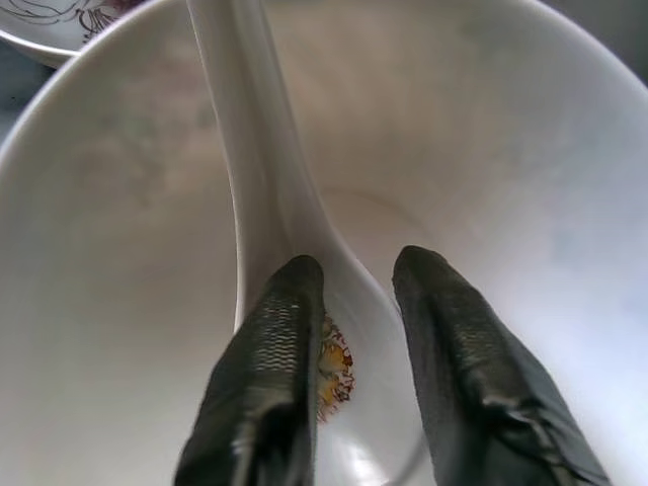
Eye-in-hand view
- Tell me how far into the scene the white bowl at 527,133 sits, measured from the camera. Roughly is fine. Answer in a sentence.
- The white bowl at 527,133 lies at roughly 12 cm from the camera.
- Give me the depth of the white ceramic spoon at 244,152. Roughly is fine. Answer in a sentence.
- The camera sees the white ceramic spoon at 244,152 at a depth of 10 cm.
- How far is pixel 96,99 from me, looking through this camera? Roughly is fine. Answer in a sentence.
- Along the camera's viewing axis, pixel 96,99 is 10 cm out.
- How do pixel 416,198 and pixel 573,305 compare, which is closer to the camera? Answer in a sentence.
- Looking at pixel 416,198 and pixel 573,305, what sits nearer the lens is pixel 573,305.
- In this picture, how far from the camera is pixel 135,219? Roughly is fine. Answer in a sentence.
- From the viewpoint of this photo, pixel 135,219 is 12 cm away.
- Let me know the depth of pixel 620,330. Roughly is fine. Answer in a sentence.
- From where the picture was taken, pixel 620,330 is about 11 cm away.
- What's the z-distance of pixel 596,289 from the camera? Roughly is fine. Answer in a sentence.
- The image puts pixel 596,289 at a depth of 12 cm.
